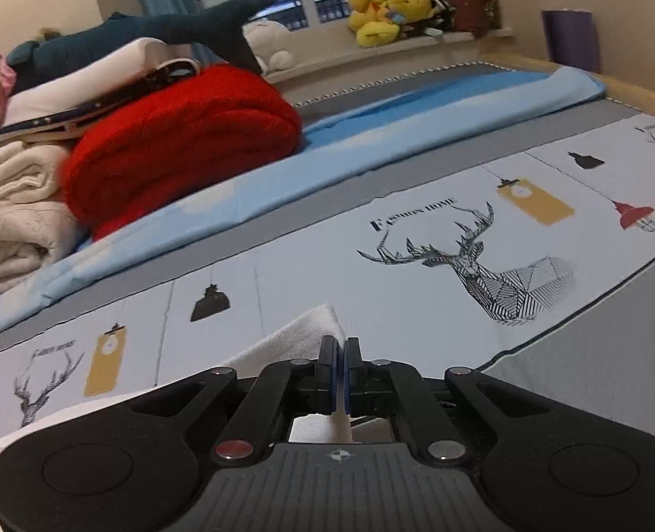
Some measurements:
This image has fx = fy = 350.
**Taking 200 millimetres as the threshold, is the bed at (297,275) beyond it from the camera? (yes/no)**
Yes.

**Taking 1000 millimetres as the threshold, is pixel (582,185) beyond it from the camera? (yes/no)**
No.

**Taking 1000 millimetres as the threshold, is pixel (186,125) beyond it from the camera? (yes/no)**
No.

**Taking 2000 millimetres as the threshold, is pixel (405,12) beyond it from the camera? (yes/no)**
No.

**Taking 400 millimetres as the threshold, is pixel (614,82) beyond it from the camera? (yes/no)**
Yes.

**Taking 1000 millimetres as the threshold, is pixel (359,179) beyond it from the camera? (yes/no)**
No.

